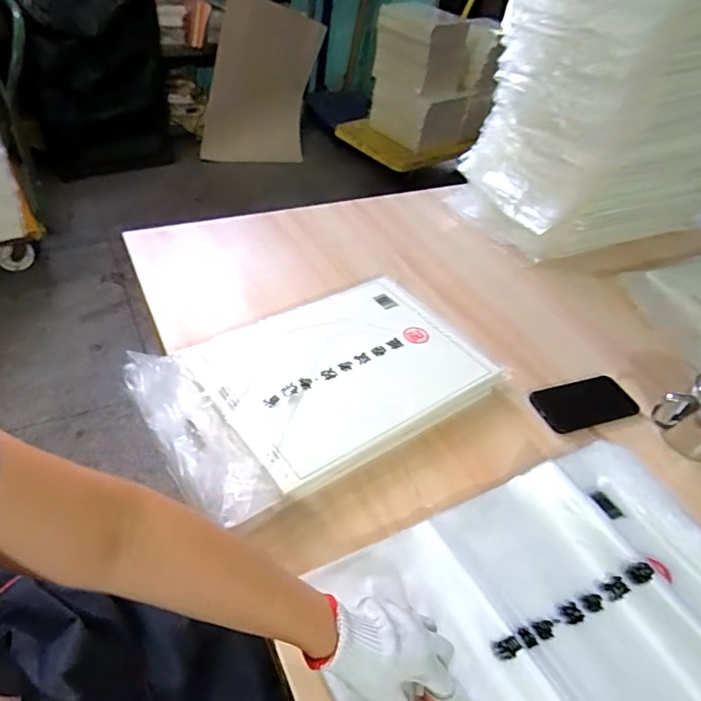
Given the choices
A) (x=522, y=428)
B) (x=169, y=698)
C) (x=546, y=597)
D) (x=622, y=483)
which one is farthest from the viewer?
(x=522, y=428)

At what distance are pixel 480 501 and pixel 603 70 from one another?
661 millimetres

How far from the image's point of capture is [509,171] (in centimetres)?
110.0

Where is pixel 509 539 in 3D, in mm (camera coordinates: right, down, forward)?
(177, 217, 597)

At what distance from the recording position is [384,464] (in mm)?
669

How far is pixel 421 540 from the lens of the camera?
0.582m

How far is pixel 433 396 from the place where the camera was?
730 millimetres

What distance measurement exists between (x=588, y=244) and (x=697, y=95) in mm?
291

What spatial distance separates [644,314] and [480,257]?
0.296m

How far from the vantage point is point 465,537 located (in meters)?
0.590

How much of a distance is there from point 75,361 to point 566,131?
5.457 ft

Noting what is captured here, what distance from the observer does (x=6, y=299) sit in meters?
2.073

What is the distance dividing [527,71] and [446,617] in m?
0.897

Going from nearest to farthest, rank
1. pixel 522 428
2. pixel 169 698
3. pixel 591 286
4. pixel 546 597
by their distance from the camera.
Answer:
pixel 169 698, pixel 546 597, pixel 522 428, pixel 591 286

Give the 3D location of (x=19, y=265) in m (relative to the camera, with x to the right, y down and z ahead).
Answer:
(-1.416, -0.358, 2.154)

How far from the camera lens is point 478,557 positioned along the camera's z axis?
57.5 cm

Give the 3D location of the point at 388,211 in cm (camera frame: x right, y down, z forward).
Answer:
(7.5, -29.1, 115.9)

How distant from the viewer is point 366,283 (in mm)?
899

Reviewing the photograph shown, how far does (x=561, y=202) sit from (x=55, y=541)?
0.928m

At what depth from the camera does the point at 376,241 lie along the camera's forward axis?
1.066 m

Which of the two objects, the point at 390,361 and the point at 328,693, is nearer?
the point at 328,693

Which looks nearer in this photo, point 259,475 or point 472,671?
point 472,671
